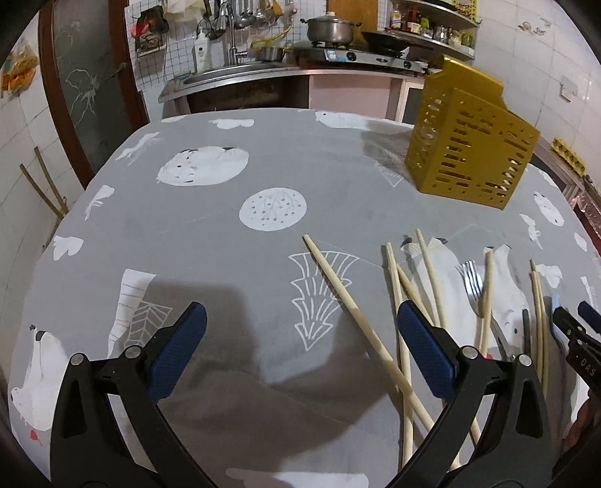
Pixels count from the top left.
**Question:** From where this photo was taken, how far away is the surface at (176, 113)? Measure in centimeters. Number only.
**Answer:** 67.2

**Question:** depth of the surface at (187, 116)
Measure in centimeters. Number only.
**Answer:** 36.9

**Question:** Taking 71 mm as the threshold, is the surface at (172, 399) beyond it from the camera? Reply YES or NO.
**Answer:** YES

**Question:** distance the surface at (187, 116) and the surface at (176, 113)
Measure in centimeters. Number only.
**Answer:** 44.1

